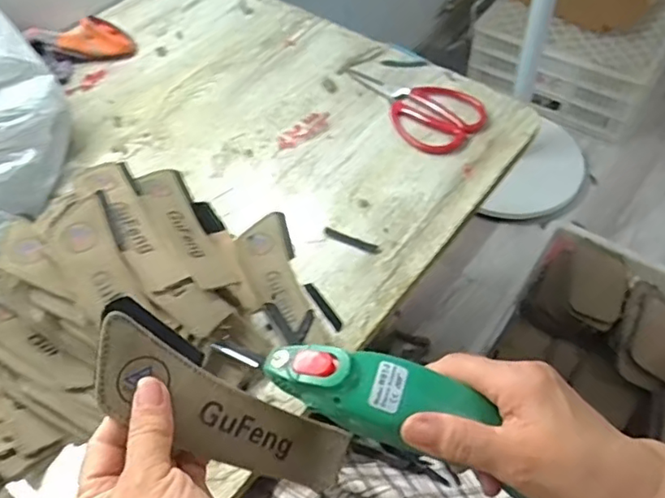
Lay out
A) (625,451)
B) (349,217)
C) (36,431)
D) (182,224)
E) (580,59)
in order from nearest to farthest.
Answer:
(625,451)
(36,431)
(182,224)
(349,217)
(580,59)

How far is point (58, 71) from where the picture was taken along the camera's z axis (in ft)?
2.51

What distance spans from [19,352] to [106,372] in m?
0.21

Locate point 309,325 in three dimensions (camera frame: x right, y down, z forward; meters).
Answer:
(-0.019, 0.065, 0.491)

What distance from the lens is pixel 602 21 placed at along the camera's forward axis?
1.44 m

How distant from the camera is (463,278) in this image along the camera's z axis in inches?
45.92

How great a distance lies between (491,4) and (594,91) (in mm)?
356

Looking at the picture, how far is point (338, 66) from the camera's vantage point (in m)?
0.72

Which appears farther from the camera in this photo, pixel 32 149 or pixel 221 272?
pixel 32 149

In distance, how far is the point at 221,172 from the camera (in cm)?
62.6

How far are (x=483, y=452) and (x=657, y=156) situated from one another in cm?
136.0

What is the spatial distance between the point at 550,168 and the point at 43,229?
3.629 feet

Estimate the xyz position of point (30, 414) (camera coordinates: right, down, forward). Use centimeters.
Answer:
(-22.4, 12.4, 44.5)

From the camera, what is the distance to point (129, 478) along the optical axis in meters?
0.27

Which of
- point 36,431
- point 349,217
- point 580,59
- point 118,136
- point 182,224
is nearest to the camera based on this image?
point 36,431

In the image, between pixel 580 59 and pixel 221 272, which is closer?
pixel 221 272

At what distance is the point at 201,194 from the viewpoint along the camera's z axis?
60.9cm

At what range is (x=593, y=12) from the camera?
4.725 feet

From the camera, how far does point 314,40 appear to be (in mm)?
759

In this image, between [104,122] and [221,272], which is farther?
[104,122]

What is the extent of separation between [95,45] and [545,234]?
88.3 cm

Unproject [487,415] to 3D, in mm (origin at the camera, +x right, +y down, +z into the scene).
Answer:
(84, 90, 304)

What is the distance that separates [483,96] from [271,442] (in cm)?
49.2
